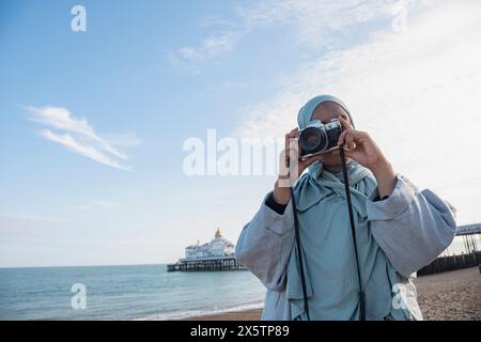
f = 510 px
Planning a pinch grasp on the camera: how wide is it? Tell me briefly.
The real width of the camera is roughly 0.15 metres.
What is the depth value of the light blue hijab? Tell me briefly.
From the viewpoint of this photo, the light blue hijab is 1.50 metres away.
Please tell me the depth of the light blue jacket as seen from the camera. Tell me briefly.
The distance between the lens and the light blue jacket is 1.42 metres.
